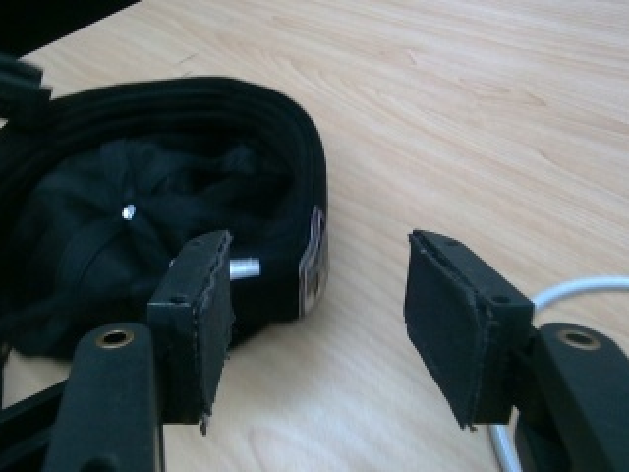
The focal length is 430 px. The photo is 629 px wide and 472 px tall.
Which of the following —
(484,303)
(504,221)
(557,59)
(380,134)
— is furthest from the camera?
(557,59)

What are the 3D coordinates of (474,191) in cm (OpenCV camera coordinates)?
(9.0, -2.5, 24.8)

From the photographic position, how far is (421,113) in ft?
0.976

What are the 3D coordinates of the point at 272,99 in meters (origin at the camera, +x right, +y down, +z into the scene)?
(-0.024, -0.076, 0.237)

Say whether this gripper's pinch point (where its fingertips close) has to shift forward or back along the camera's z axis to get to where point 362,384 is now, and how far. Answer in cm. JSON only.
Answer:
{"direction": "forward", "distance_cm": 6.8}

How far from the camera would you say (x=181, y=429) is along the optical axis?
17.0cm

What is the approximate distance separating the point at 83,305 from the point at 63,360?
0.042 metres

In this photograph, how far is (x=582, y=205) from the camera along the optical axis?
23.8cm

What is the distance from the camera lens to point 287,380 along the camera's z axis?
0.597 feet

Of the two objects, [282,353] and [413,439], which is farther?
[282,353]

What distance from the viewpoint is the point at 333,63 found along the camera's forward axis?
1.129ft

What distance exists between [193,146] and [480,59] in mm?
235

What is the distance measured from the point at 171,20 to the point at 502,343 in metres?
0.451

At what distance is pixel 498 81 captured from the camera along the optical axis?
0.316m

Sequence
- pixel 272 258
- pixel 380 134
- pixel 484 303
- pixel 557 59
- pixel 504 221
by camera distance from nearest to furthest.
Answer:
pixel 484 303, pixel 272 258, pixel 504 221, pixel 380 134, pixel 557 59

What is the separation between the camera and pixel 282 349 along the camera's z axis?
7.54 inches

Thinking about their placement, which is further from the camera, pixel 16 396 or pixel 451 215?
pixel 451 215

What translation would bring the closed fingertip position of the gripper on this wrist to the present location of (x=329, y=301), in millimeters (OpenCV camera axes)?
(6, 25, 93)

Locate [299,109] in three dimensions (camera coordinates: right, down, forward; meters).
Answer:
(-0.008, -0.068, 0.228)

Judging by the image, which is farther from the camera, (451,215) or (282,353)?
(451,215)

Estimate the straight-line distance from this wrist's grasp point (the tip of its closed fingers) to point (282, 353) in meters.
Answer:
0.091

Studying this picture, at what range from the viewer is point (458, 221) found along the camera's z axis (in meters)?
0.234

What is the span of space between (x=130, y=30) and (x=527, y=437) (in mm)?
465

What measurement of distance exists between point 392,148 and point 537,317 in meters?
0.131

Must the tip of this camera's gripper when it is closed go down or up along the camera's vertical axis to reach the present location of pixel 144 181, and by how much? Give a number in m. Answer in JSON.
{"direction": "up", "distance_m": 0.034}

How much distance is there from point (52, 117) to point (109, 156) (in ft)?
0.129

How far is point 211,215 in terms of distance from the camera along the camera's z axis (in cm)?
20.0
